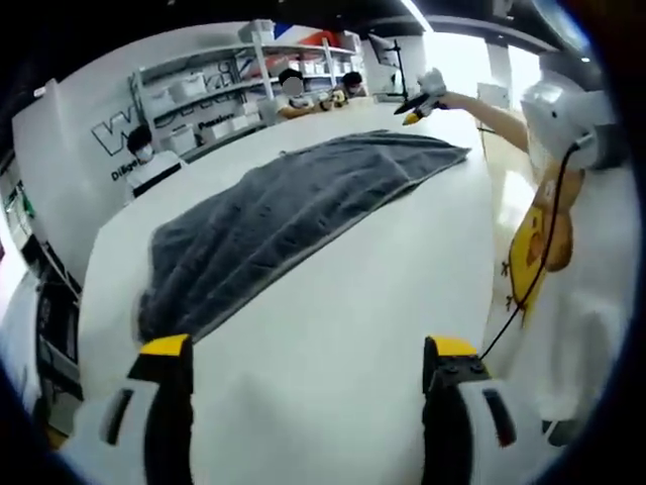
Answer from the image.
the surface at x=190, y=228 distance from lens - 11.9 inches
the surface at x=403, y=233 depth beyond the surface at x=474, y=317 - 3.9 inches
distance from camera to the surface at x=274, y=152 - 24.3 inches
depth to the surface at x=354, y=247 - 9.1 inches
